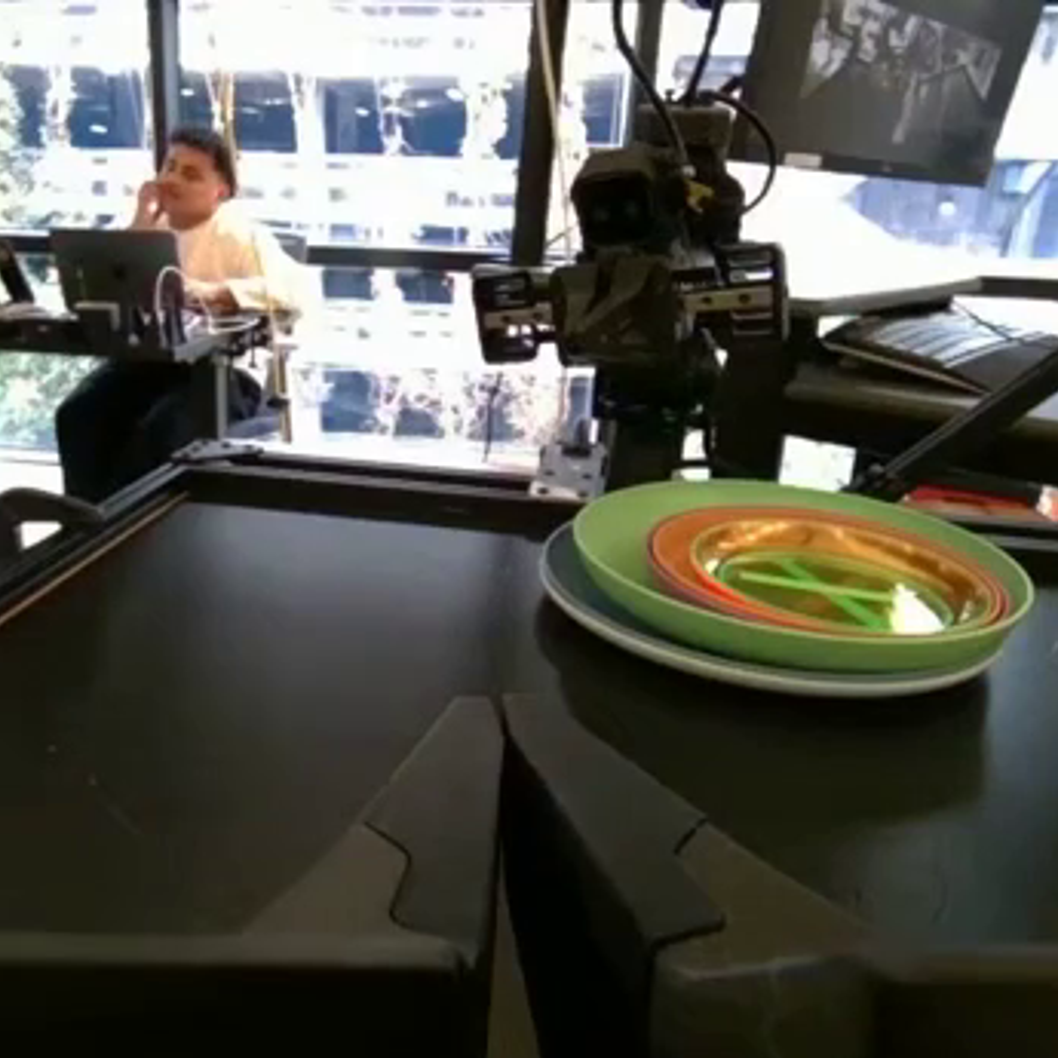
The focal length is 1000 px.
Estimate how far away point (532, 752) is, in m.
0.089
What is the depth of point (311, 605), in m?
0.582
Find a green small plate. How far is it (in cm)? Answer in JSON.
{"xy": [624, 516], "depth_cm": 61.8}
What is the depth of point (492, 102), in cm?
283.7
